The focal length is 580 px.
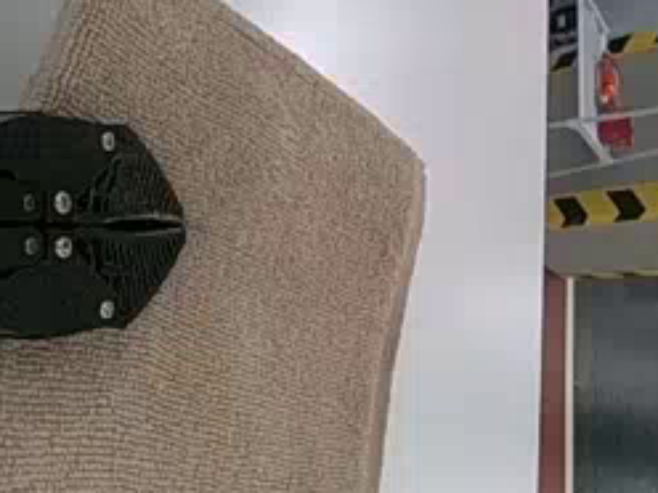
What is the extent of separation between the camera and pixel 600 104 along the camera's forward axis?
82.85 inches

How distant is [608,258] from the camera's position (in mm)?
2223

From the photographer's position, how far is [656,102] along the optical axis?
6.493ft

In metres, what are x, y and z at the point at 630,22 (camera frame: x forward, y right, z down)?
(2.142, 1.175, -0.874)

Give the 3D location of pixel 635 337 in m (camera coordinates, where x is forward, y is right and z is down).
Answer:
(3.196, 1.738, 0.519)

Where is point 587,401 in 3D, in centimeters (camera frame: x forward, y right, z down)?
(256.1, 116.5, 69.8)

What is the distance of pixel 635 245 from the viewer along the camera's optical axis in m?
2.057

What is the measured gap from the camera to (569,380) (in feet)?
8.007

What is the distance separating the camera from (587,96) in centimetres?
210.0

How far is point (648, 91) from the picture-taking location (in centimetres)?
200.8

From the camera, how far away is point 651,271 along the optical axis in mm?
2287

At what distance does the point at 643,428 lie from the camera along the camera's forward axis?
10.192ft
